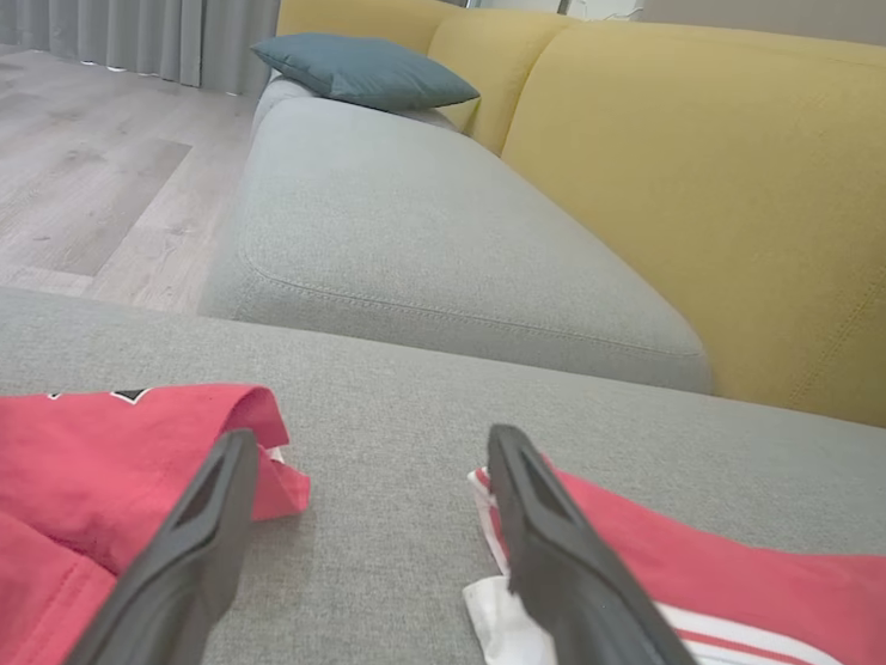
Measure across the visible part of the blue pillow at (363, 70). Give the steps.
Actual size ≈ 65.2 cm
Opposite edges: (254, 46), (477, 95)
Size in pixels = √((477 − 254)² + (95 − 46)²) = 228 px
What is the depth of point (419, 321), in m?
0.561
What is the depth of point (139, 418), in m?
0.202
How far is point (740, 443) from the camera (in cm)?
37.7
